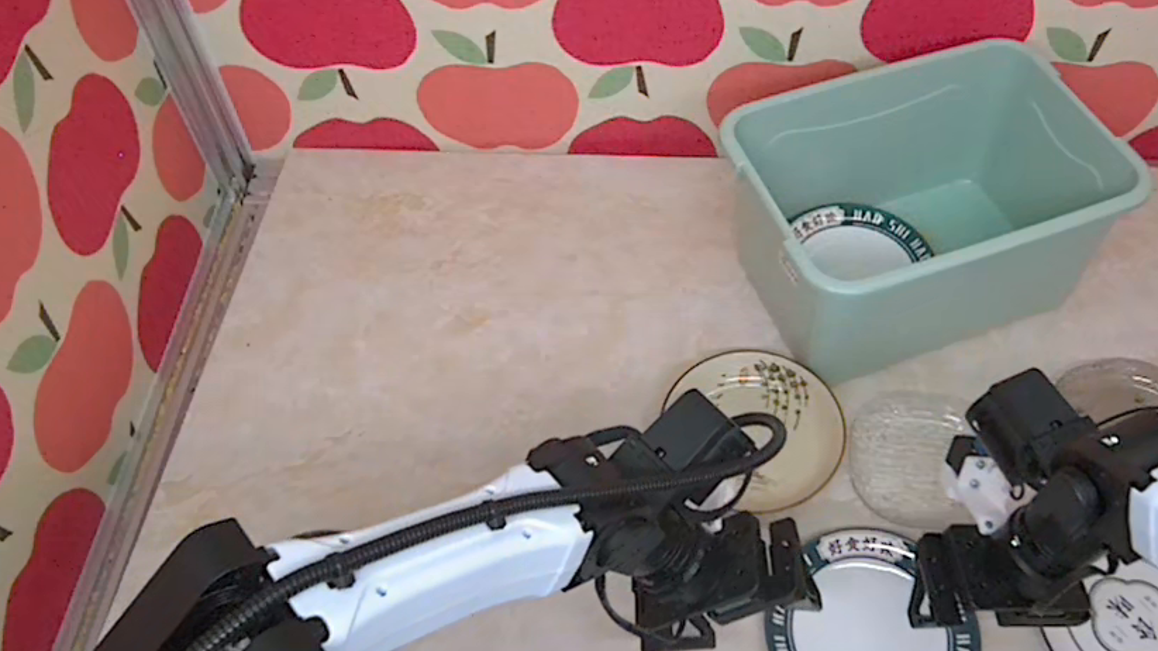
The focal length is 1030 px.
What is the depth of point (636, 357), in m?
1.065
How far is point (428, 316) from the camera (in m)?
1.102
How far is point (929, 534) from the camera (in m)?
0.783
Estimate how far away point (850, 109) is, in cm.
106.6
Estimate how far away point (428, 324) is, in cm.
109.7
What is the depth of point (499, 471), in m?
0.982
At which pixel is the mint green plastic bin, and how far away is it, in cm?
(931, 207), 115.4 cm
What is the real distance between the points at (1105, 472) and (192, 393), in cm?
86.1
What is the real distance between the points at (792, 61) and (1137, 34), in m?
0.380
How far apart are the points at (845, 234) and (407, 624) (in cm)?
73.3
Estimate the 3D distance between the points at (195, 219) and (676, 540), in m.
0.795
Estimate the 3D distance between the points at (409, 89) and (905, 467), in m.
0.689
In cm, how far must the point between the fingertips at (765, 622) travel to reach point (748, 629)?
8.4
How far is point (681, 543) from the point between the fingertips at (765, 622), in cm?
15.9
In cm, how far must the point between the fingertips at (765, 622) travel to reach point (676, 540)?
16.4
